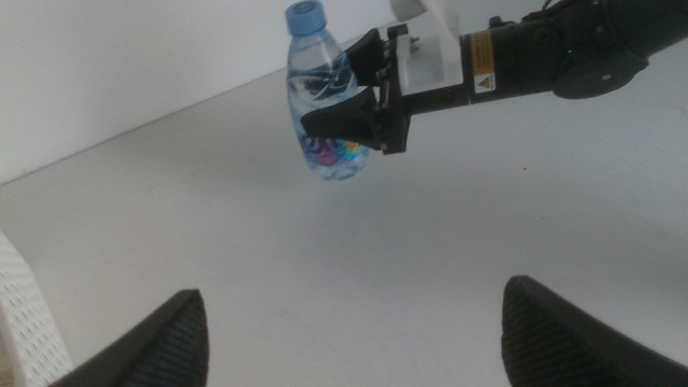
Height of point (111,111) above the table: 4.1 cm
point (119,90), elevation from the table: 6.4 cm
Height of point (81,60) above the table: 11.6 cm
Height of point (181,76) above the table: 5.0 cm
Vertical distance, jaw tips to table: 27.9 cm
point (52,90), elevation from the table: 9.6 cm
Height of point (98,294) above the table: 0.0 cm
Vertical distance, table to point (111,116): 3.4 cm
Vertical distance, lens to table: 38.8 cm
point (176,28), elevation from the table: 11.3 cm
